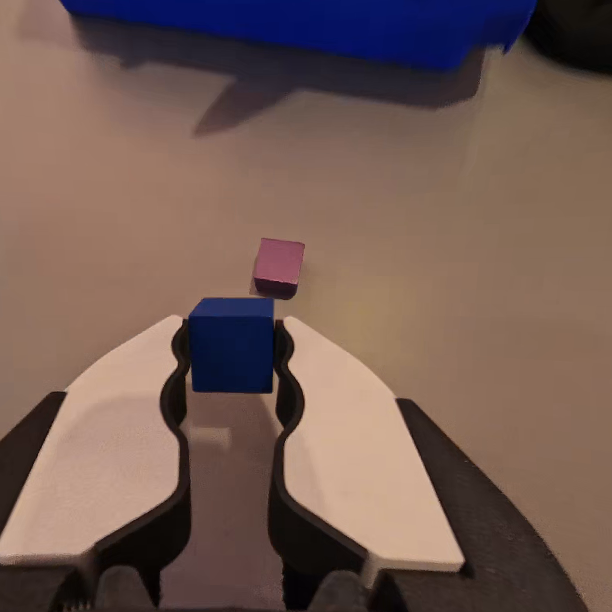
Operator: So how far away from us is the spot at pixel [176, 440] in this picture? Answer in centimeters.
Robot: The spot at pixel [176, 440] has a depth from the camera of 8 cm.
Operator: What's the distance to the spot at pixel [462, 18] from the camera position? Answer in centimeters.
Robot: From the lens, the spot at pixel [462, 18] is about 26 cm away.
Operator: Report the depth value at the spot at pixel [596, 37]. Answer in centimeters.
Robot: The distance from the camera to the spot at pixel [596, 37] comes out to 29 cm.
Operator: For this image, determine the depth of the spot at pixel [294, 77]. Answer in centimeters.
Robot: In this image, the depth of the spot at pixel [294, 77] is roughly 30 cm.
